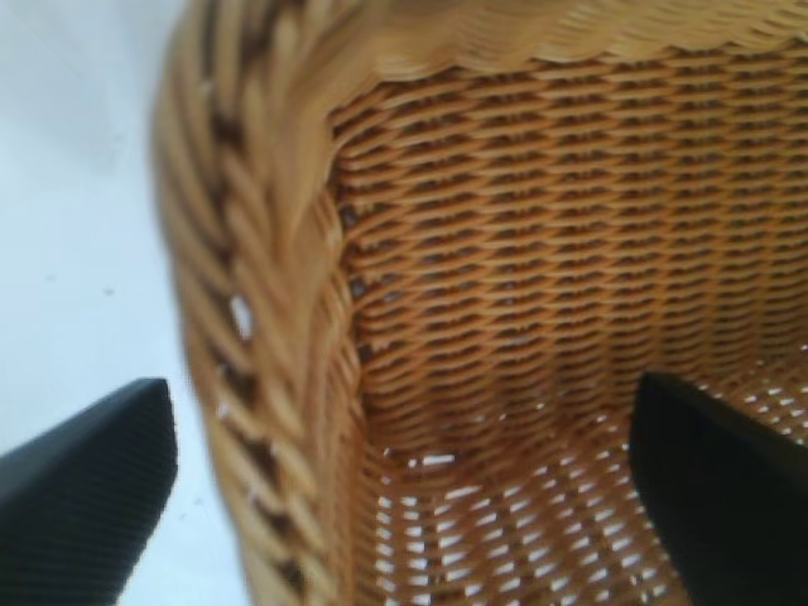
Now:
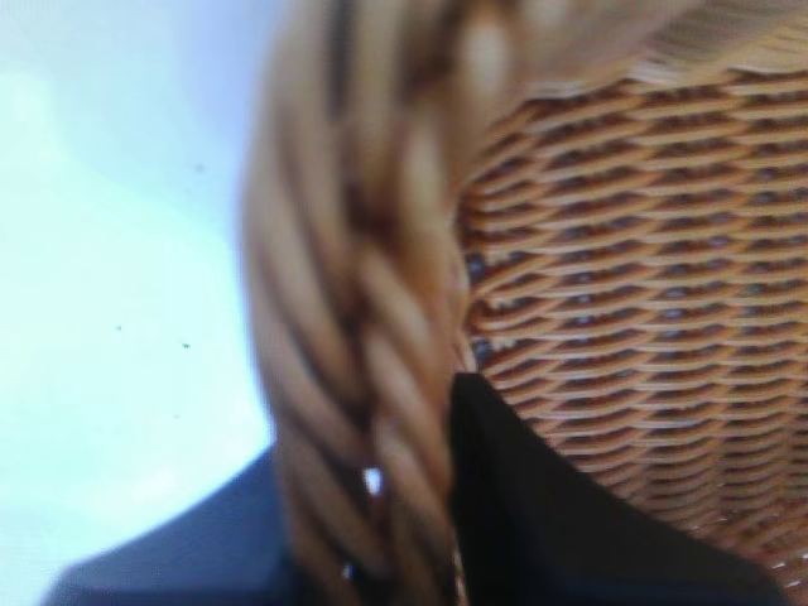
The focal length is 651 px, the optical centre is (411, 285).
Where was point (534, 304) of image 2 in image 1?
[396, 245]
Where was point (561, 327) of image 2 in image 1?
[418, 263]
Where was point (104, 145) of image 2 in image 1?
[26, 118]
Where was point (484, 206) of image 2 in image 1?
[351, 166]
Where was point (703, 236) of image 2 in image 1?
[523, 188]
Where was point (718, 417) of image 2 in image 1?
[548, 337]
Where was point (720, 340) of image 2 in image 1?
[543, 271]
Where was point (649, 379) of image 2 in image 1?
[492, 306]
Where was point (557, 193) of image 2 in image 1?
[409, 156]
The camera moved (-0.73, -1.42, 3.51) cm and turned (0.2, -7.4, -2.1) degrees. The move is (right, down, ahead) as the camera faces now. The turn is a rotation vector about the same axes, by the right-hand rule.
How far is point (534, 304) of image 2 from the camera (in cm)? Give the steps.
In image 1: (396, 245)
Lens distortion: small
Without the rotation = (396, 245) rotated by (-0.2, 7.4, 2.1) degrees = (482, 248)
Disparity in y = 248 - 304 = -56 px
Pixels from centre = 248 - 285 = -37 px
Depth = (focal length × move down - pixels from centre × move ahead) / disparity = (651 × (-1.42) - (-37) × 3.51) / (-56) = (-924.42 - (-129.87)) / (-56) = -794.55 / (-56) = 14.2 cm
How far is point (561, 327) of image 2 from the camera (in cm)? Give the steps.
In image 1: (418, 263)
Lens distortion: small
Without the rotation = (418, 263) rotated by (-0.2, 7.4, 2.1) degrees = (503, 267)
Disparity in y = 267 - 327 = -60 px
Pixels from centre = 267 - 285 = -18 px
Depth = (focal length × move down - pixels from centre × move ahead) / disparity = (651 × (-1.42) - (-18) × 3.51) / (-60) = (-924.42 - (-63.18)) / (-60) = -861.24 / (-60) = 14.4 cm
